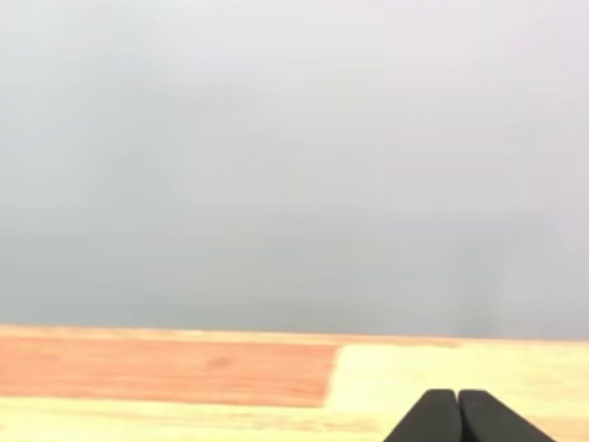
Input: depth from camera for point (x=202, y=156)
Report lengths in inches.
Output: That's 41.7 inches.
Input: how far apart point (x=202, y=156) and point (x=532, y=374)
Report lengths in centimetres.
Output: About 68.9 centimetres apart.
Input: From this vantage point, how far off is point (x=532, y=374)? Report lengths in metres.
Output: That's 0.455 metres.
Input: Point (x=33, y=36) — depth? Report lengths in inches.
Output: Its depth is about 41.5 inches.
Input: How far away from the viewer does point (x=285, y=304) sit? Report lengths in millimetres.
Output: Maybe 1110 millimetres.
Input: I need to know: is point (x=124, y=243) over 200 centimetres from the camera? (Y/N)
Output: N.
